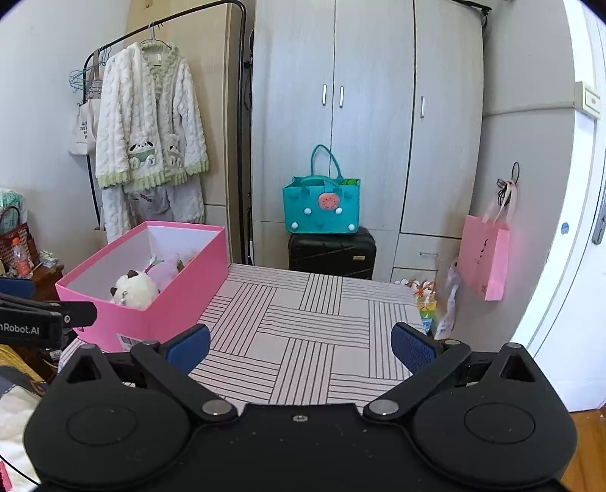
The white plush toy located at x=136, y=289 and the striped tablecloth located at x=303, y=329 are twenty-eight centimetres apart.
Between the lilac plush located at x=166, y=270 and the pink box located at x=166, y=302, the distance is sixteen centimetres.
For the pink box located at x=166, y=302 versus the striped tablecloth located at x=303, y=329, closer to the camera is the pink box.
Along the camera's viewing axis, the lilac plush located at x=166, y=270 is forty-nine centimetres out.
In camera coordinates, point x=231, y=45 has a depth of one hundred seven centimetres.
